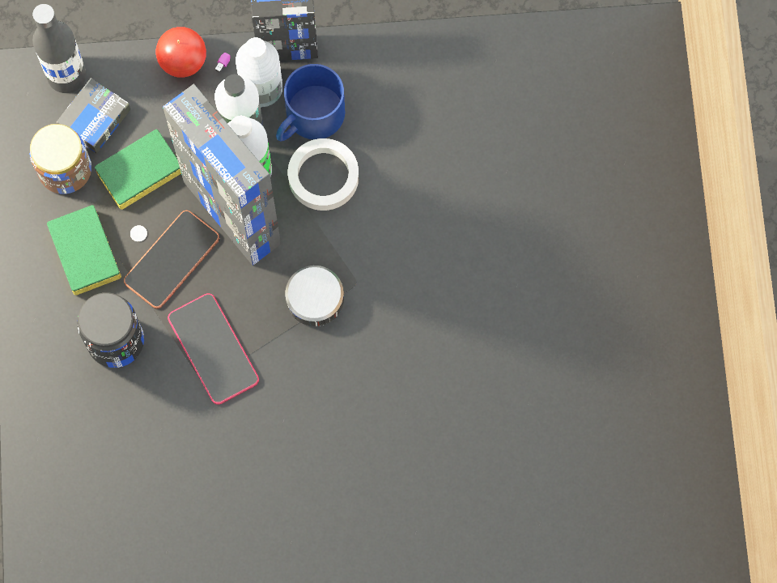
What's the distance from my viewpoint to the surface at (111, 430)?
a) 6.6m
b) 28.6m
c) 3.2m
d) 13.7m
c) 3.2m

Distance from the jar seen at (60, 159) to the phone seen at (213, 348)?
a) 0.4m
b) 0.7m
a) 0.4m

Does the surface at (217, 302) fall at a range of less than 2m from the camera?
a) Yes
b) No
b) No

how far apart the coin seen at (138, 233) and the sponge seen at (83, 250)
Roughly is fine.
0.1m

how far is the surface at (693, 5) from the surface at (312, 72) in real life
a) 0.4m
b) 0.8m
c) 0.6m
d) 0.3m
c) 0.6m

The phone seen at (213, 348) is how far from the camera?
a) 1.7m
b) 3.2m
b) 3.2m

